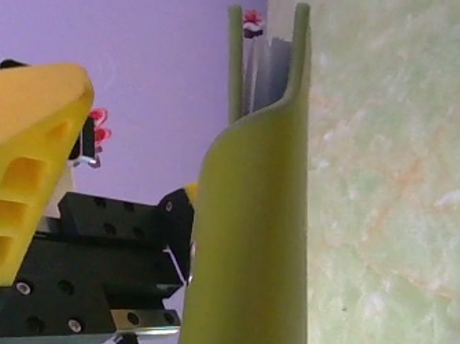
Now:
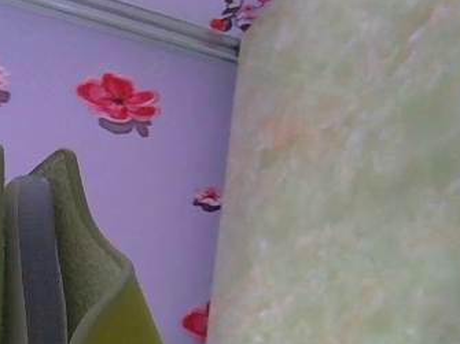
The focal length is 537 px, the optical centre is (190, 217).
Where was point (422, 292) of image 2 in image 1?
out of view
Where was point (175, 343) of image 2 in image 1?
hidden
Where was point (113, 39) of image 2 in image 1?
out of view
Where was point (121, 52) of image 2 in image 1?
out of view
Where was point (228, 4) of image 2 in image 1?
out of view
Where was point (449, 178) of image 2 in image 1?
out of view
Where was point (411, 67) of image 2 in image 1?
out of view
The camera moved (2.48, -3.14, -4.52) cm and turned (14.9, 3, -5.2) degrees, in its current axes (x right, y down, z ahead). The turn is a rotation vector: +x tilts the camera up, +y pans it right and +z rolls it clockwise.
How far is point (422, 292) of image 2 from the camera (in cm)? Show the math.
Same point in image 1: out of view, so can't triangulate
Estimated depth ≈ 32.3 cm
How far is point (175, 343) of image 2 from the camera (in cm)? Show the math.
Same point in image 1: hidden, so can't triangulate
Estimated depth ≈ 72.3 cm
